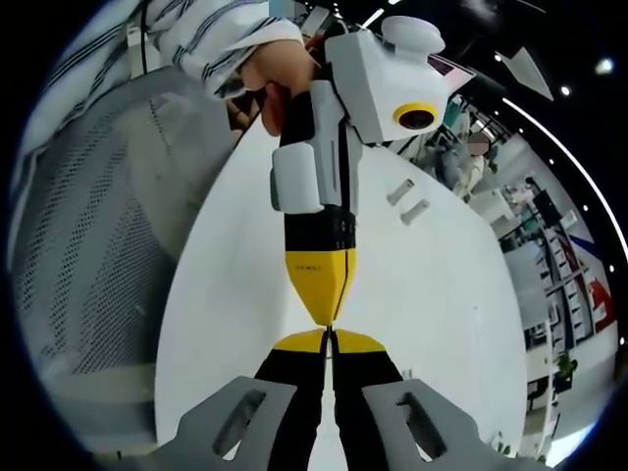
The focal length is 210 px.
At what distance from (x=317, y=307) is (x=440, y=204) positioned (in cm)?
61.3

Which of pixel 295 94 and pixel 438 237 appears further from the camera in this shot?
pixel 438 237

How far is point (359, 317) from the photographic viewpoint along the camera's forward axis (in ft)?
0.819

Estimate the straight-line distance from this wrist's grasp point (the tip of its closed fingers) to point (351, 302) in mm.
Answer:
135

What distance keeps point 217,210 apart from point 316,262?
0.196 m

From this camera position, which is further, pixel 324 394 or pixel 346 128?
pixel 324 394

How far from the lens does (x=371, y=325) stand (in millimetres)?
250

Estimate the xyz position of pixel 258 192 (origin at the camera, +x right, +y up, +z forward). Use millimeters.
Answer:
(-92, 66, 278)

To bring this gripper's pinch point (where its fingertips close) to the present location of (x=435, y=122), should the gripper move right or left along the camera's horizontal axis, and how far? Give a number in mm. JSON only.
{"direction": "right", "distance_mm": 65}

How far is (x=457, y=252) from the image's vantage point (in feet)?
1.559

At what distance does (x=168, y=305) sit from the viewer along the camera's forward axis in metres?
0.156

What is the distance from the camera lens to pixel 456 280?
40.7 cm

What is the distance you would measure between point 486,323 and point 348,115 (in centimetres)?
58.2

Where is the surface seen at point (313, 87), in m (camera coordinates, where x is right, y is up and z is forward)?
(-0.005, 0.071, 0.079)

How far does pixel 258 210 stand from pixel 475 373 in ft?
1.730

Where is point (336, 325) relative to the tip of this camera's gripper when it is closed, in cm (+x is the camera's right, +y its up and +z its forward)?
(1.0, -3.8, 10.4)

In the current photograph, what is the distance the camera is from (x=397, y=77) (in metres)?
0.074

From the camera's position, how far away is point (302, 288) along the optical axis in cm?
10.1

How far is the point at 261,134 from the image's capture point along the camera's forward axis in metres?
0.350

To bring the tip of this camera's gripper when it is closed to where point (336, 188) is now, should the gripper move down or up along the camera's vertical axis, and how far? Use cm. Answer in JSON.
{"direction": "up", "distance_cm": 8.6}

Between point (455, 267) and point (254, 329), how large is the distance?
0.458m

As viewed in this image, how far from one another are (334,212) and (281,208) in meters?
0.024

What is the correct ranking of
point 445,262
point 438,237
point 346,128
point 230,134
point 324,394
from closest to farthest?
point 346,128 → point 324,394 → point 230,134 → point 445,262 → point 438,237

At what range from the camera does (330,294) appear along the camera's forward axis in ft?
0.322

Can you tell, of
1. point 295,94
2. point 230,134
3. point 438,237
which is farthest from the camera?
point 438,237

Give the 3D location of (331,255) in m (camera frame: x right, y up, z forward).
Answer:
(0.003, -0.007, 0.093)

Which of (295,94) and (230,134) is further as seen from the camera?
(230,134)
